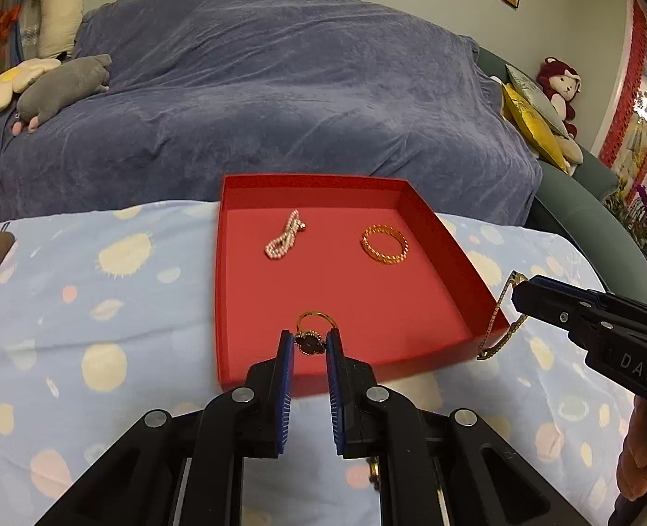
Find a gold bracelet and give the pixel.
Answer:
(385,245)

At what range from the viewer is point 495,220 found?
94.9 cm

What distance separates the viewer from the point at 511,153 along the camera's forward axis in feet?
3.007

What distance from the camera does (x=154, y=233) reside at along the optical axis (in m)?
0.284

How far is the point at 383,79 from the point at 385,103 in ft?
0.661

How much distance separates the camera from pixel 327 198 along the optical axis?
0.362m

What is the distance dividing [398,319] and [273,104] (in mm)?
687

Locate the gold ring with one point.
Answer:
(311, 340)

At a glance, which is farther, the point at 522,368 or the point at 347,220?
the point at 347,220

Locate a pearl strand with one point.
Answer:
[285, 241]

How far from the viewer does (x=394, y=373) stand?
20.3 centimetres

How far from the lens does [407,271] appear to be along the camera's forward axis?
315 mm

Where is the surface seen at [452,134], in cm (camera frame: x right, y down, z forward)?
(44.0, -43.5, 83.2)

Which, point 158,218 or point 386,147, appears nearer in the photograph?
point 158,218

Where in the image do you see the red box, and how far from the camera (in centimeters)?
(472,329), 26.2 centimeters

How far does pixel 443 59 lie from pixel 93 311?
1.574 metres

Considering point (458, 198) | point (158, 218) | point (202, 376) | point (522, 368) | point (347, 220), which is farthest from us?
point (458, 198)

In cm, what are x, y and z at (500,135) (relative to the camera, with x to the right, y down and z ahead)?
(76.4, -55.2, 97.2)

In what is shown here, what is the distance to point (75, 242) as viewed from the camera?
0.248 metres

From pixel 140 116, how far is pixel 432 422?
870 millimetres

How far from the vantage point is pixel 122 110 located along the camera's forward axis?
1.923 feet
